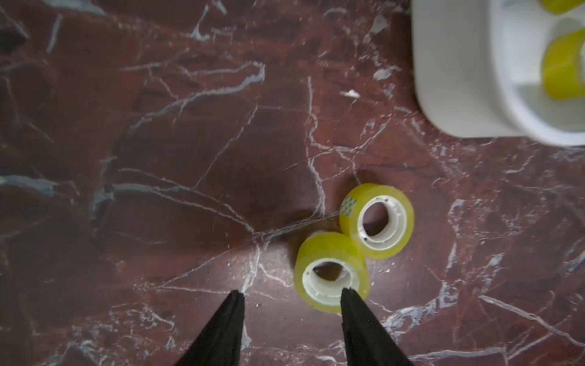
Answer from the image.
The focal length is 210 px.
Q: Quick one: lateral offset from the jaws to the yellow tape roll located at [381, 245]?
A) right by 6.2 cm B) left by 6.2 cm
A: A
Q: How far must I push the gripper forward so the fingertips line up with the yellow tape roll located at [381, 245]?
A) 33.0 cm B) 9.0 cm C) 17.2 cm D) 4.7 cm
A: D
